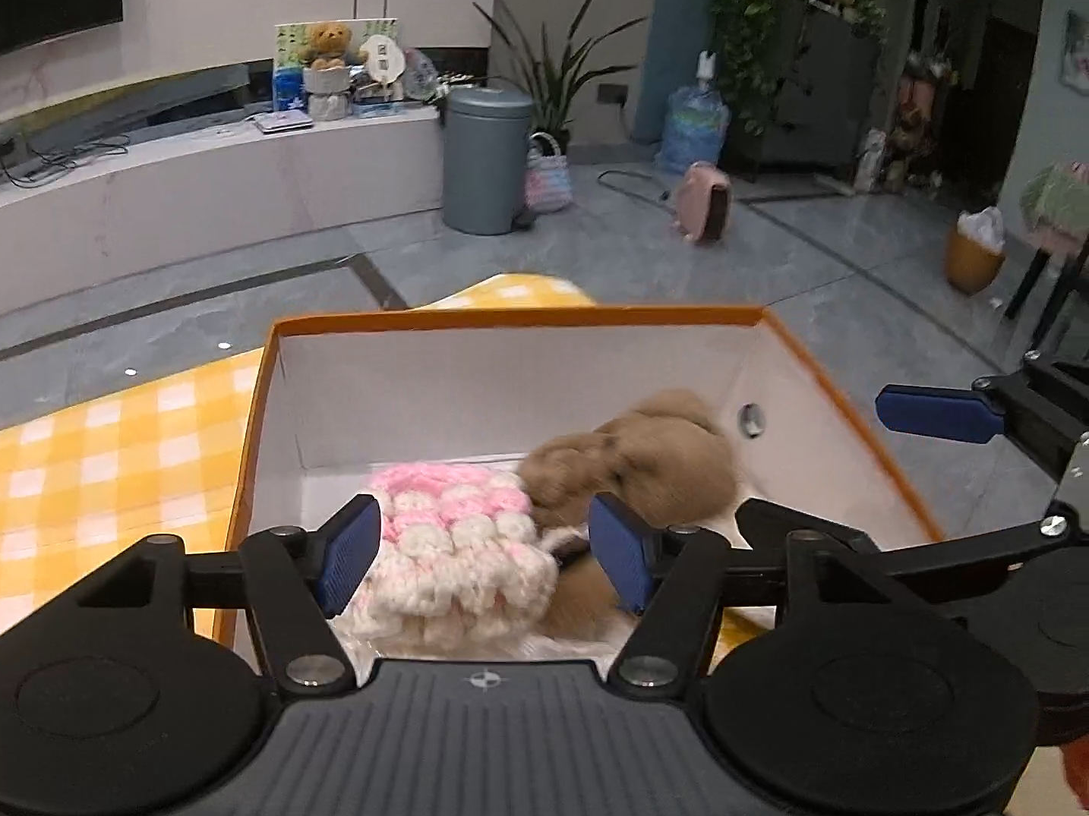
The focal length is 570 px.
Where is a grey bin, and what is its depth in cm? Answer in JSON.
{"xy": [488, 159], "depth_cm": 149.0}
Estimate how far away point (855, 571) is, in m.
0.073
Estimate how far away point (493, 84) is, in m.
1.846
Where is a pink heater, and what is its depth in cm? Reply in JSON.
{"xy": [705, 212], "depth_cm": 160.7}
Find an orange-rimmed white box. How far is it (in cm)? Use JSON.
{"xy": [519, 316], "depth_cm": 30.2}
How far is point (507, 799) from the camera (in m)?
0.045
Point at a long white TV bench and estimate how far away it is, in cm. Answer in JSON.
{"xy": [178, 182], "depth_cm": 128.2}
